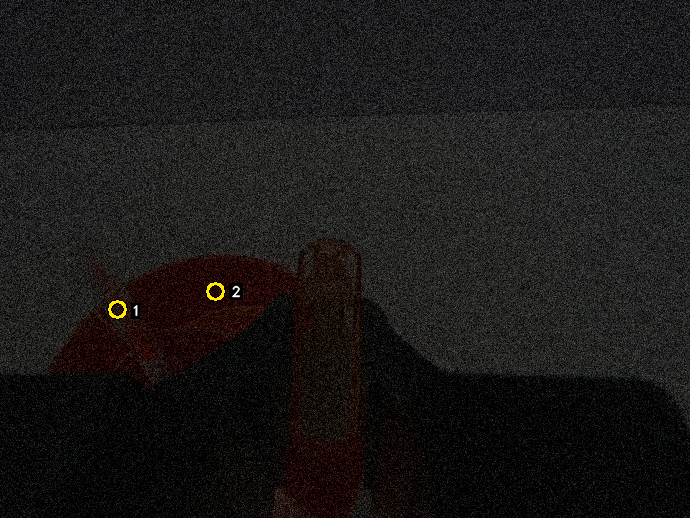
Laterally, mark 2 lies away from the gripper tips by 2.7 inches to the left.
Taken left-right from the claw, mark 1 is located 3.1 inches to the left.
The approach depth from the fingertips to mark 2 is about 2.2 inches.
